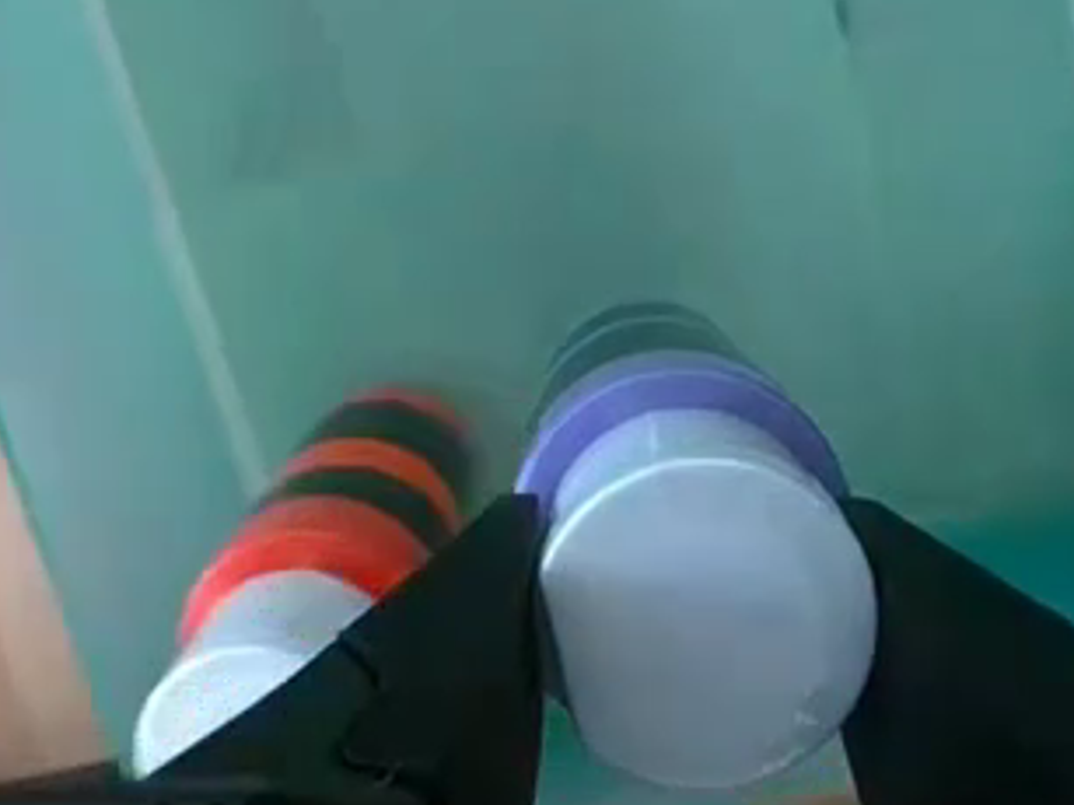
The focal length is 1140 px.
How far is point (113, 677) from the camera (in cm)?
23.2
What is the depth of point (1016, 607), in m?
0.08
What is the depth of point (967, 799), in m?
0.07
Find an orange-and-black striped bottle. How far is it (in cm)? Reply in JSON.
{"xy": [323, 519], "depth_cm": 15.2}
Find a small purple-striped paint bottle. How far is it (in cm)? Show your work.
Location: (655, 414)
Opposite edges: (664, 353), (737, 784)
Span in pixels = sqrt((737 - 664)^2 + (784 - 353)^2) = 437 px
Actual span ≈ 4.0 cm
Depth = focal length * actual span / span in pixels = 1140 * 4.0 / 437 = 10.4 cm
